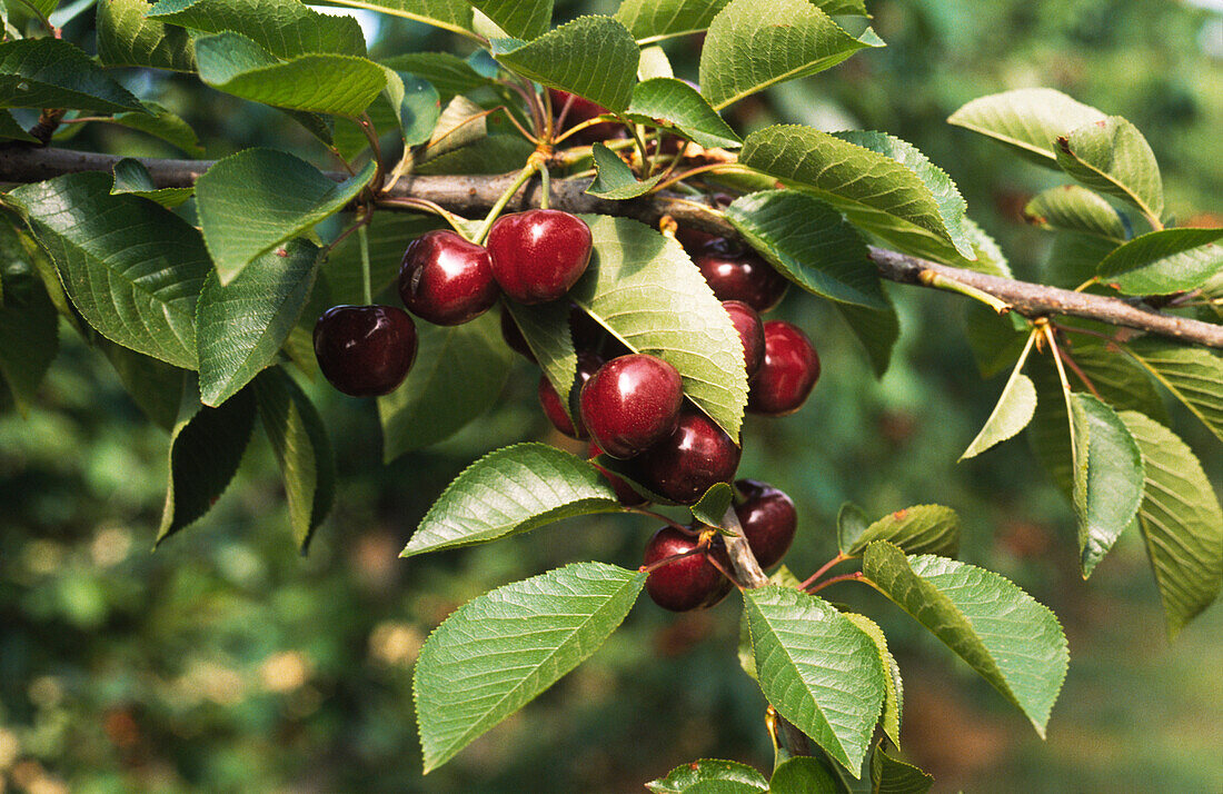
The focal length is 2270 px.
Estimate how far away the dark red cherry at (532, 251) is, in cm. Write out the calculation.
Edges: (485, 249), (592, 249)
Physical size ~ 2.4 cm
Size in pixels = 592 - 485 = 107 px
Distance from the camera = focal length * physical size / size in pixels = 2270 * 2.4 / 107 = 50.9 cm
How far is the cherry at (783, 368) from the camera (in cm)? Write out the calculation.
Edges: (792, 323), (772, 417)
Physical size ~ 2.3 cm
Size in pixels = sqrt((792 - 772)**2 + (417 - 323)**2) = 96 px
Distance from the camera = focal length * physical size / size in pixels = 2270 * 2.3 / 96 = 54.4 cm
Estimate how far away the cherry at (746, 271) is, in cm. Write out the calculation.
Edges: (702, 246), (773, 307)
Physical size ~ 2.3 cm
Size in pixels = sqrt((773 - 702)**2 + (307 - 246)**2) = 94 px
Distance from the camera = focal length * physical size / size in pixels = 2270 * 2.3 / 94 = 55.5 cm
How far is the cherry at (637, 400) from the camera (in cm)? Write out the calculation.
Edges: (628, 354), (628, 459)
Physical size ~ 2.4 cm
Size in pixels = 459 - 354 = 105 px
Distance from the camera = focal length * physical size / size in pixels = 2270 * 2.4 / 105 = 51.9 cm
